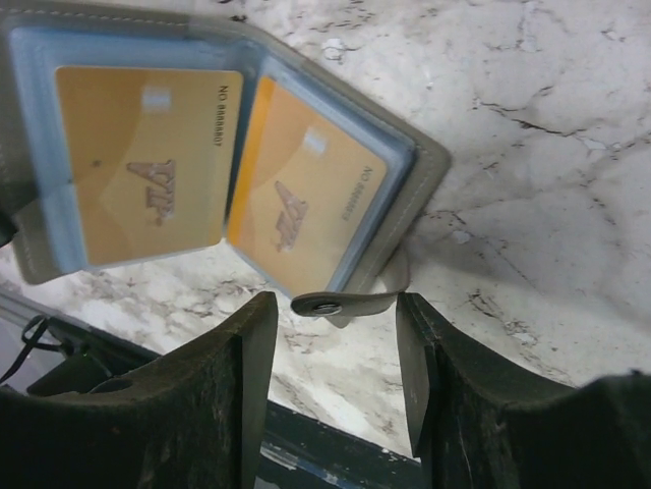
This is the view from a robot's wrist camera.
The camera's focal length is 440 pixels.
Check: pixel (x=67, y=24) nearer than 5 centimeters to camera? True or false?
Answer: false
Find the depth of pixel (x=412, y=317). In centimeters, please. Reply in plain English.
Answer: Along the camera's viewing axis, pixel (x=412, y=317) is 11.7 centimeters out.
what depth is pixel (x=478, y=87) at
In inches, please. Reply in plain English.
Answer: The estimated depth of pixel (x=478, y=87) from the camera is 4.7 inches.
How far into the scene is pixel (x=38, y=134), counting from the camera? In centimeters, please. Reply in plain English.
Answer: The camera is separated from pixel (x=38, y=134) by 13.8 centimeters.
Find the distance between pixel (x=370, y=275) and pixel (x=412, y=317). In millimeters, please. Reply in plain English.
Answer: The distance of pixel (x=370, y=275) from pixel (x=412, y=317) is about 58 millimeters.
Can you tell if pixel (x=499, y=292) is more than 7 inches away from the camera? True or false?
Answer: false
